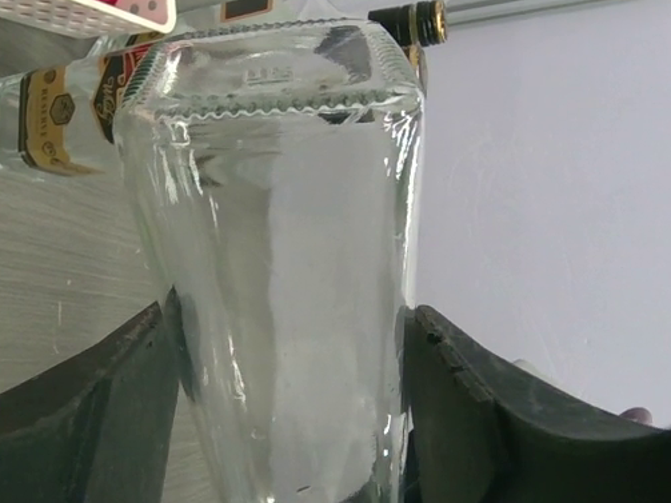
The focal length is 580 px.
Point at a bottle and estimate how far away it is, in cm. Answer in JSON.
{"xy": [266, 127], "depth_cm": 10.5}
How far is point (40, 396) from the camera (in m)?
0.09
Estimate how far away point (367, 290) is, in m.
0.13
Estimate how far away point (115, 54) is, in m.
0.33
